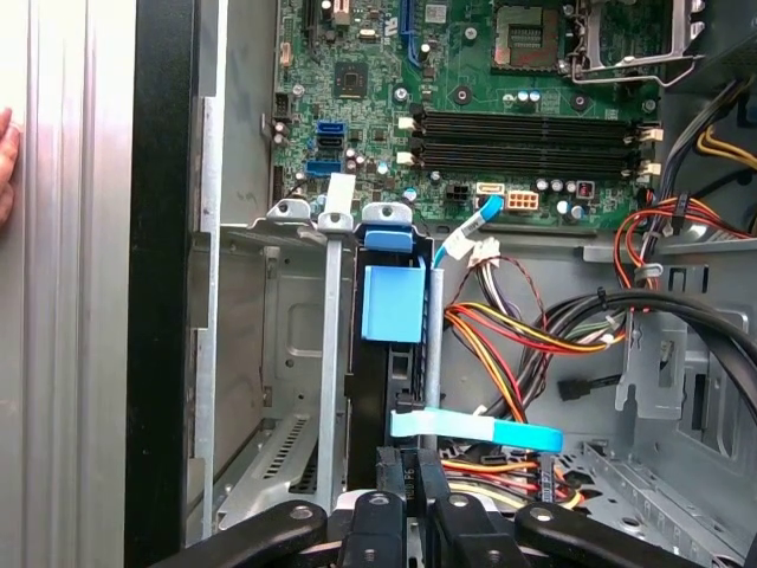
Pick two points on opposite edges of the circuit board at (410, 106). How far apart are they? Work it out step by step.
Physical size ~ 24.3 cm
Opposite edges: (277, 100), (654, 119)
Apparent size = sqrt((654 - 277)**2 + (119 - 100)**2) = 377 px
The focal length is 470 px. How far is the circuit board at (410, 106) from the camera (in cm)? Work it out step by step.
Distance from the camera = focal length * physical size / apparent size = 470 * 24.3 / 377 = 30.3 cm
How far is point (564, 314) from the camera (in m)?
0.270
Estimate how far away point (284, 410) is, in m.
0.324
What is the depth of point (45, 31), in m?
0.320
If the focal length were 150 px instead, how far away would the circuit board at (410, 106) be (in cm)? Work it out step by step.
Distance from the camera = focal length * physical size / apparent size = 150 * 24.3 / 377 = 9.7 cm
